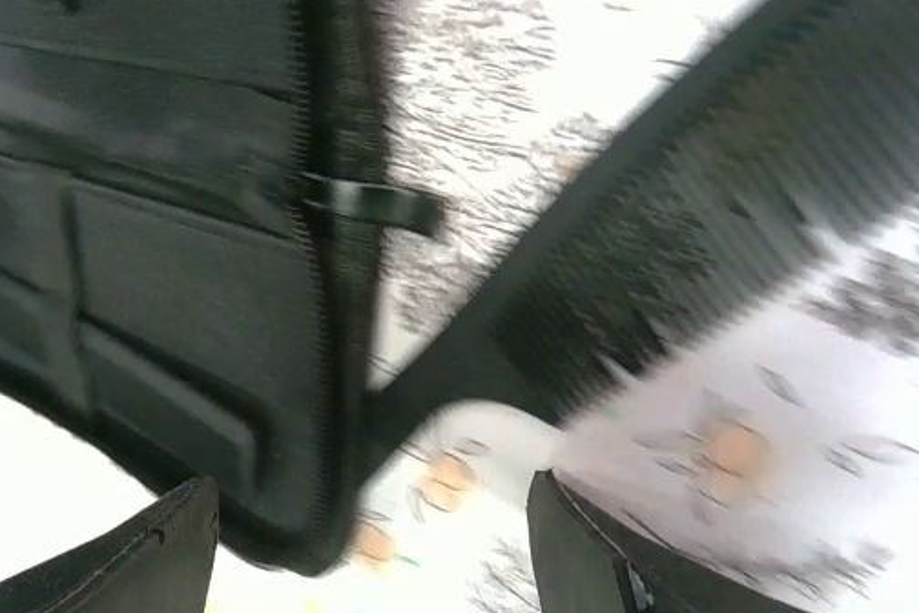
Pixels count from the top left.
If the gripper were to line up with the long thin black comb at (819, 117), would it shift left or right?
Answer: right
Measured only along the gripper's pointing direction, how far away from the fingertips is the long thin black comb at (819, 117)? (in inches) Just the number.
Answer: 0.6
